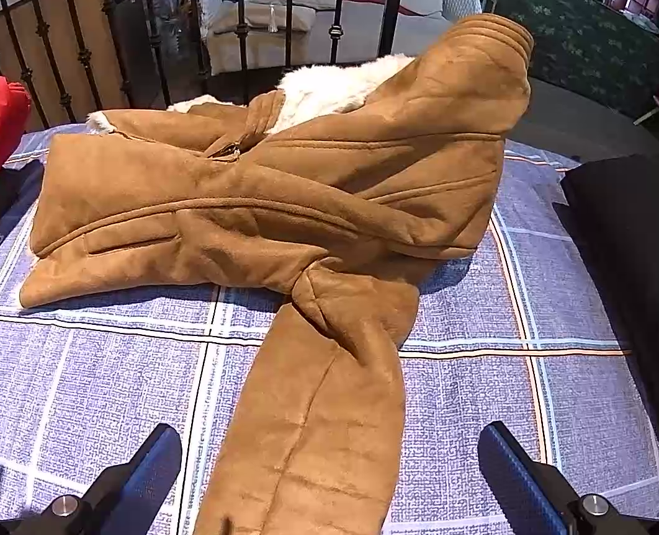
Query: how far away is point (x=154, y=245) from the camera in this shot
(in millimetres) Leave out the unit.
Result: 303
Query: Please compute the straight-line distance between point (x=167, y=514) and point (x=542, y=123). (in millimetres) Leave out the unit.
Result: 2065
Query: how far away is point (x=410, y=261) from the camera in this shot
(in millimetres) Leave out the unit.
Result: 355
